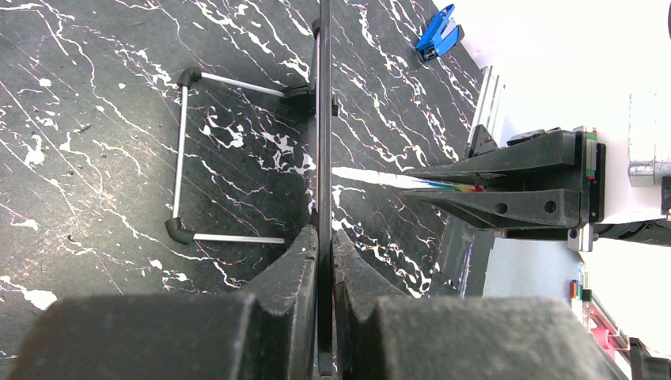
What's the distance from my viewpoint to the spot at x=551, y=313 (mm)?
Roughly 32 mm
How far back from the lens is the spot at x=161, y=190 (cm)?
Roughly 27.6 cm
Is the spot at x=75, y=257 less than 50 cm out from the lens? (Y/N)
Y
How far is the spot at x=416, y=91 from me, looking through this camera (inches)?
Roughly 21.5 in
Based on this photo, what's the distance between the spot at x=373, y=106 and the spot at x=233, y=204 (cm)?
Roughly 25.4 cm
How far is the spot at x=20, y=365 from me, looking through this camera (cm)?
Roughly 2.9 cm
